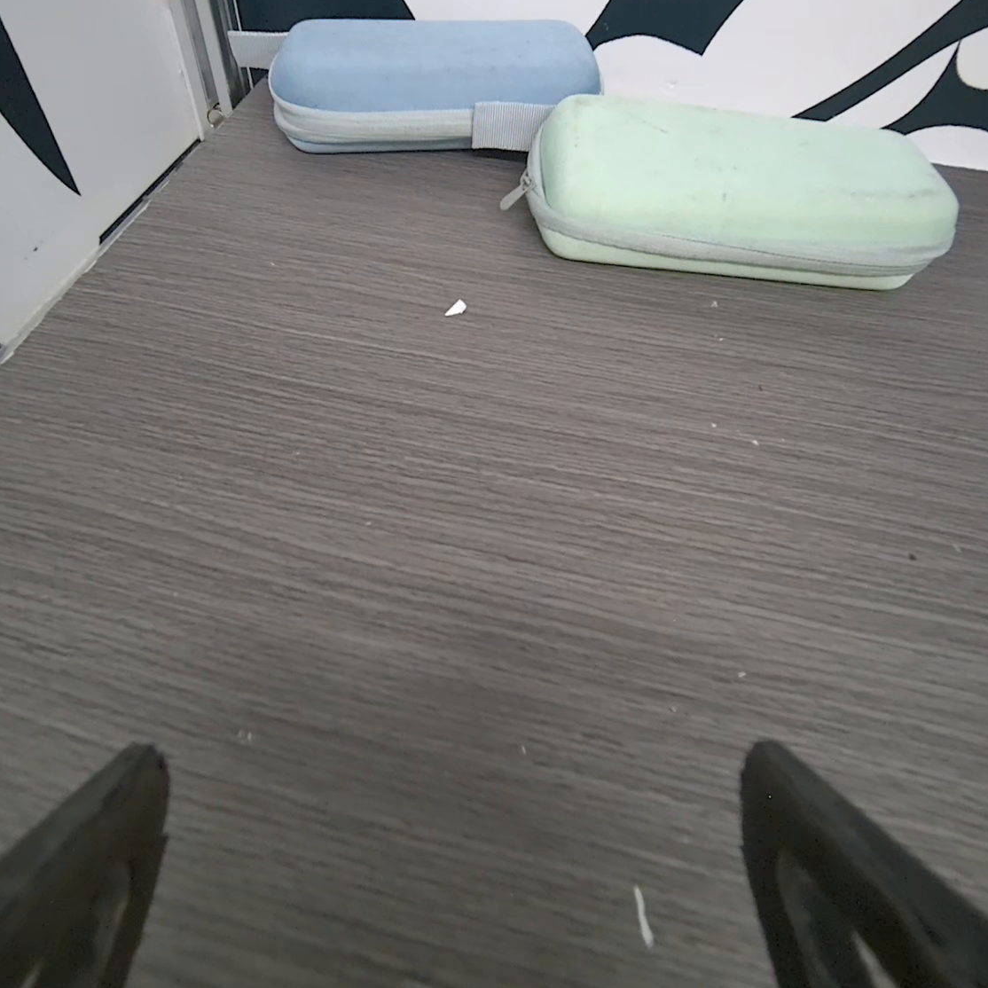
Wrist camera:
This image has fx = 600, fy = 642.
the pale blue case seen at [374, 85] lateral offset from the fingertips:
left 1.1 inches
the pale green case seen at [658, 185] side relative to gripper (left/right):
right
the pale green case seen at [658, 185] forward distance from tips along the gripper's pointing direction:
8.1 inches
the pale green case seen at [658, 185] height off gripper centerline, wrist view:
up 2.7 inches
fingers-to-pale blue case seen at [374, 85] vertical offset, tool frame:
up 4.2 inches
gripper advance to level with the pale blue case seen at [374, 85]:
11.5 inches
